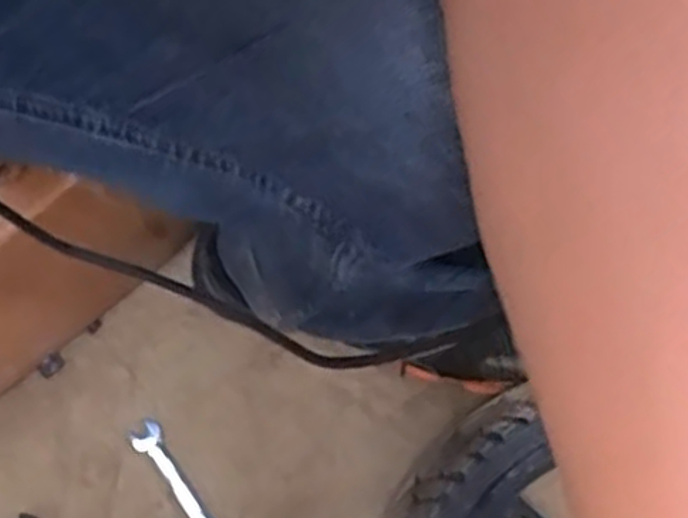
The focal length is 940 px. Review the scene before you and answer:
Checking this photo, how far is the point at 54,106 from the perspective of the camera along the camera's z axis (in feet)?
1.038

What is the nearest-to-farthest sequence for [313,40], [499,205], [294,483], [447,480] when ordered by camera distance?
[499,205]
[313,40]
[447,480]
[294,483]

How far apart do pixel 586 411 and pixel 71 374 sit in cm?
55.1

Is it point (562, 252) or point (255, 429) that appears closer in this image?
point (562, 252)

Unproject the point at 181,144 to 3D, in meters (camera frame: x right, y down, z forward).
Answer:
(-0.050, -0.035, 0.288)

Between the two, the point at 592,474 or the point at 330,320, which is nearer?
the point at 592,474

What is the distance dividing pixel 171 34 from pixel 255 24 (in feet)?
0.103

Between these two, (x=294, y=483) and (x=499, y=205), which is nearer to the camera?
(x=499, y=205)

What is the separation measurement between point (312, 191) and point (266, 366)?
415 mm

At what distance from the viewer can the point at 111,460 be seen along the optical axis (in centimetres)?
64.9

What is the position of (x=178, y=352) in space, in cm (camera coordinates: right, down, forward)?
(-12.0, 6.8, 67.4)

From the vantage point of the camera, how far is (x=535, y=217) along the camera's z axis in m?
0.173

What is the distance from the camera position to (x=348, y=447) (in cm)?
66.1

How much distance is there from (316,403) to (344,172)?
436 millimetres

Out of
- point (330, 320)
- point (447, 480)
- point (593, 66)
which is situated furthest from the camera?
point (447, 480)

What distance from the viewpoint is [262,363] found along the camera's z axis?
671 millimetres

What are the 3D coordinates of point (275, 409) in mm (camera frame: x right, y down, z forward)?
(-50, 108, 667)

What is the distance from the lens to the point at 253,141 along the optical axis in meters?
0.268

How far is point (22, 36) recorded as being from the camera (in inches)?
12.05

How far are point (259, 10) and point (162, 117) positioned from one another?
56 millimetres

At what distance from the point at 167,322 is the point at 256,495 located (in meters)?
0.141

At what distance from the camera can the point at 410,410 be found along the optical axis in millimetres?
663

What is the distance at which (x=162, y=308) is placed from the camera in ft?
2.229
